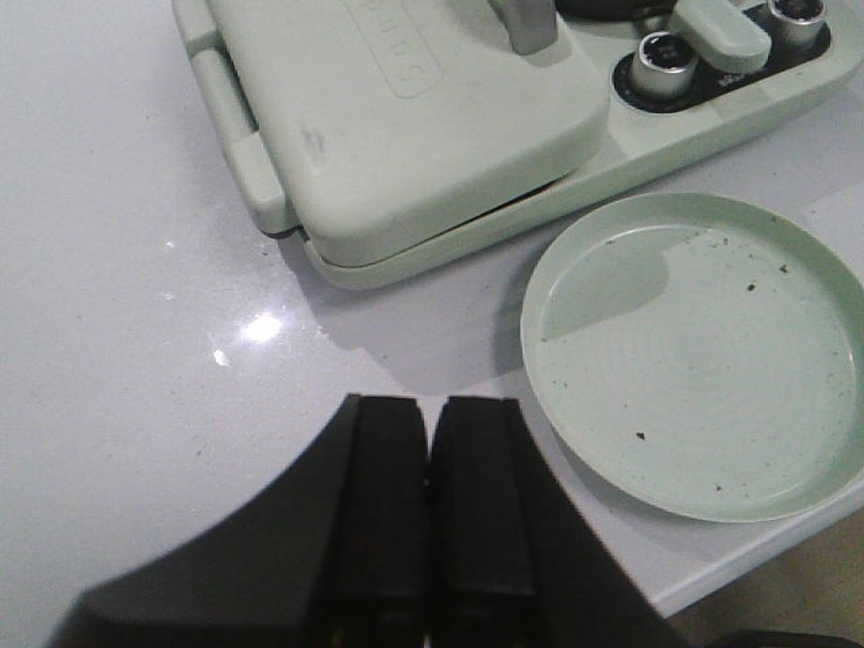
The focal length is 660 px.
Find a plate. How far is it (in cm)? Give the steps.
Position in the image: (694, 327)
Endpoints: (692, 195), (692, 516)
Size in pixels = 516 - 195 = 321 px
Real size ~ 18.1 cm
Distance from the camera = focal length * real size / size in pixels = 660 * 18.1 / 321 = 37.2 cm
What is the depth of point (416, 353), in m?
0.375
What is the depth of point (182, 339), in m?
0.387
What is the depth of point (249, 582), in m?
0.064
